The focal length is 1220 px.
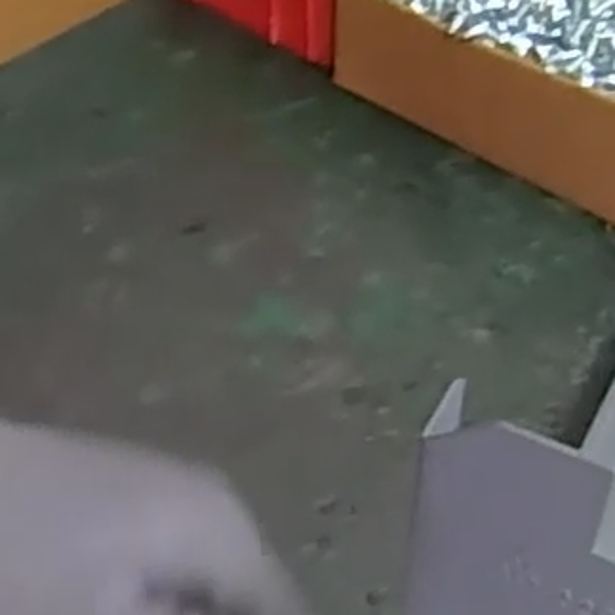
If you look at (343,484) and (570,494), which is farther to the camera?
(343,484)

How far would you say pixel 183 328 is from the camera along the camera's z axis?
430 millimetres

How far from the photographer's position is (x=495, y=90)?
1.554 feet

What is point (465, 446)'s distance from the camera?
15.3 centimetres

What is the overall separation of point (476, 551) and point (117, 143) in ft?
1.194

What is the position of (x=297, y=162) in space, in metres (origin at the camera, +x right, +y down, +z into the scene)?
(-0.004, -0.059, 0.495)

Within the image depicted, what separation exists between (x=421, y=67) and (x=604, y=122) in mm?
86

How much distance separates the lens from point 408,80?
0.506 m

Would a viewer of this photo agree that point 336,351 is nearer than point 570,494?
No

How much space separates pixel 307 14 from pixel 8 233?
0.160 metres

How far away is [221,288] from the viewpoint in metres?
0.445

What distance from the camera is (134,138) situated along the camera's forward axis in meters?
0.505

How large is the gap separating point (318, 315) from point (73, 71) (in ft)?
0.600

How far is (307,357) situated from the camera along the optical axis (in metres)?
0.421

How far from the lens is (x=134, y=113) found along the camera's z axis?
1.691 ft

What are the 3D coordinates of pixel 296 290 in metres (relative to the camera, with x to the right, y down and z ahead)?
(-0.004, -0.006, 0.446)

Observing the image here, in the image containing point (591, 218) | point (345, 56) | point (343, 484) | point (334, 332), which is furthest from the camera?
point (345, 56)

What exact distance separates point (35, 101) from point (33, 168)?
44mm

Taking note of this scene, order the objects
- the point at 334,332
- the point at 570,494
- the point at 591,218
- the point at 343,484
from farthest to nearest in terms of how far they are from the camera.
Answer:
1. the point at 591,218
2. the point at 334,332
3. the point at 343,484
4. the point at 570,494

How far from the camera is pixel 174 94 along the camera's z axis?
0.528 metres

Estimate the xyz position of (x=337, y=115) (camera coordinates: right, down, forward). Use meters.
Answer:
(0.013, -0.083, 0.519)

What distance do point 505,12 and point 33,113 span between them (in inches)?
7.97

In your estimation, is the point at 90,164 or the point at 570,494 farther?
the point at 90,164
